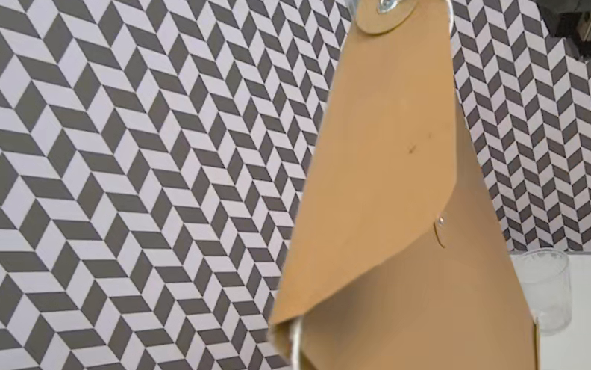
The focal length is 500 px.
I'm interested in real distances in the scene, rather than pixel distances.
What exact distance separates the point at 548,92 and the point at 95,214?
0.54m

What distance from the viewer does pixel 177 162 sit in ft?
1.96

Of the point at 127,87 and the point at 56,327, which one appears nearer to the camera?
the point at 56,327

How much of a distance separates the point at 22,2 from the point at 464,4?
468 millimetres

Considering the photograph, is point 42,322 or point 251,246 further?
point 251,246

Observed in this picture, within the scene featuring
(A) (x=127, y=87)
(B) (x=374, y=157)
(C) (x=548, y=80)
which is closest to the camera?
(B) (x=374, y=157)

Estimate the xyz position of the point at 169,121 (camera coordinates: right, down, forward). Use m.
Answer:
(-0.119, -0.056, 0.597)

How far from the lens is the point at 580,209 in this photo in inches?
25.98

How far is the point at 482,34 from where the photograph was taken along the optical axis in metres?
0.67

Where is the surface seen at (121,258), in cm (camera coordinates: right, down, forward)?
(-16.0, 7.3, 56.0)

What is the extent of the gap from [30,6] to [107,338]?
0.28 meters

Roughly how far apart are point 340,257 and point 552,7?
161 mm

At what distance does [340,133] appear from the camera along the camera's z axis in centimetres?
15.9

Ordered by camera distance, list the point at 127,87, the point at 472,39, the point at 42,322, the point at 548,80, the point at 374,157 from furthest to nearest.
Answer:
the point at 472,39
the point at 548,80
the point at 127,87
the point at 42,322
the point at 374,157

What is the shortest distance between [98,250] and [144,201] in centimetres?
6.1

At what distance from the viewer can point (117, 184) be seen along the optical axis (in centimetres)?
56.4

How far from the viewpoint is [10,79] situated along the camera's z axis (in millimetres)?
524

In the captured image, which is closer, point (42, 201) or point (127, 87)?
point (42, 201)

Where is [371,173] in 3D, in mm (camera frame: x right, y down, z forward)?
(21, -3, 137)

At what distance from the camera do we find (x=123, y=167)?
1.865 ft

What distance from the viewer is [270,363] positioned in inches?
25.41

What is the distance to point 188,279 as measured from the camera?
0.59 meters

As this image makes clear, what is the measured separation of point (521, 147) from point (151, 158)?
18.84 inches
